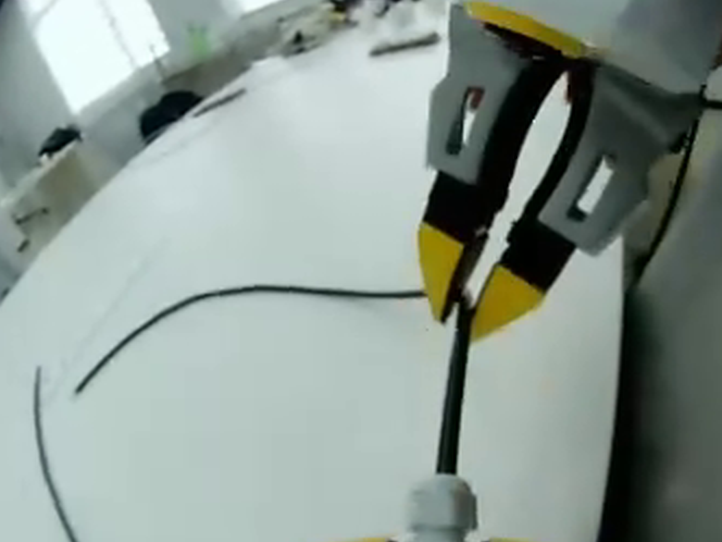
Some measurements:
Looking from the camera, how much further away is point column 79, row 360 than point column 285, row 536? 24.2 cm.
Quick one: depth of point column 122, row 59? 277.6 cm.
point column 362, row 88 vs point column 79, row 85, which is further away Point column 79, row 85.
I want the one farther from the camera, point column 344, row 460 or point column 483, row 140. Point column 344, row 460.
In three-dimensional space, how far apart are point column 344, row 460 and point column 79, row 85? 398.4 cm.
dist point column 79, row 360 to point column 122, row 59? 316.8 cm.
